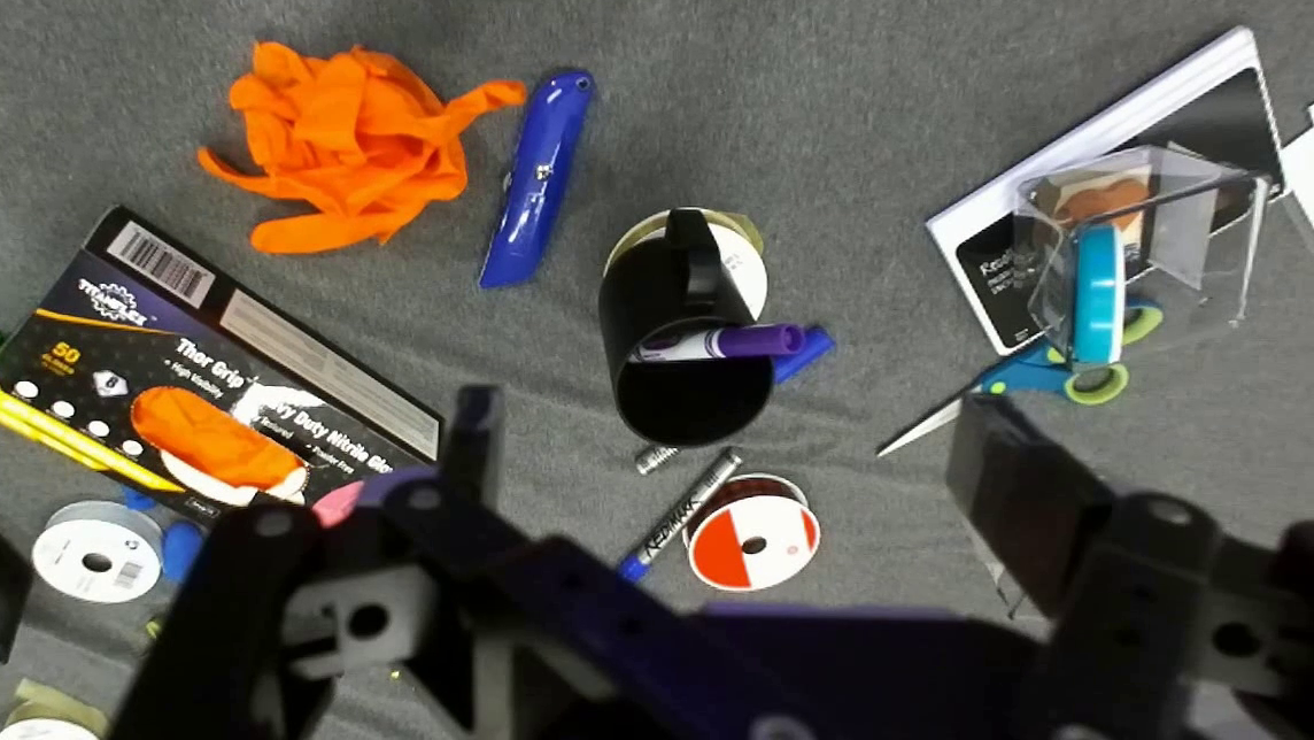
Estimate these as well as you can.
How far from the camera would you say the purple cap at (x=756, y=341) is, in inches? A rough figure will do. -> Its depth is about 15 in.
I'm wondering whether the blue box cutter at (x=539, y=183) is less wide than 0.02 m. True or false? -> False.
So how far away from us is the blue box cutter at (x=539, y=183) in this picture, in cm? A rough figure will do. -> Estimated at 49 cm.
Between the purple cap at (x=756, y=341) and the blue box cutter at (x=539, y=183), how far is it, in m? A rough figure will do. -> Roughly 0.17 m in a straight line.
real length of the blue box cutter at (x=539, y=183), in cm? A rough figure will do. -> Estimated 13 cm.
